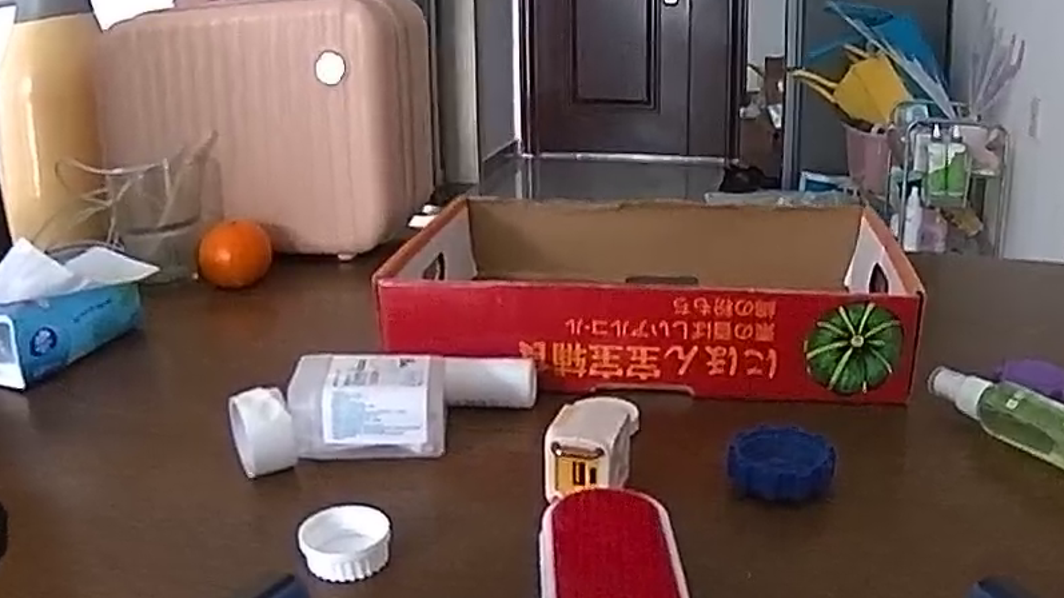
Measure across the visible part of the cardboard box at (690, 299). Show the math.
Real size ≈ 32.6 cm
Endpoints: (375, 293), (921, 305)
Size in the image = √((921 − 375)² + (305 − 293)²) = 546 px
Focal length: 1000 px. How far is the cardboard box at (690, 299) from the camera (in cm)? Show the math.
Depth = focal length × real size / size in the image = 1000 × 32.6 / 546 = 59.7 cm
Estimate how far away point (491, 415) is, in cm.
57.6
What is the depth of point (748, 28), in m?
4.894
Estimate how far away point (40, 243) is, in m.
0.869
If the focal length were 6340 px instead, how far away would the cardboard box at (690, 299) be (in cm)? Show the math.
Depth = focal length × real size / size in the image = 6340 × 32.6 / 546 = 378.5 cm
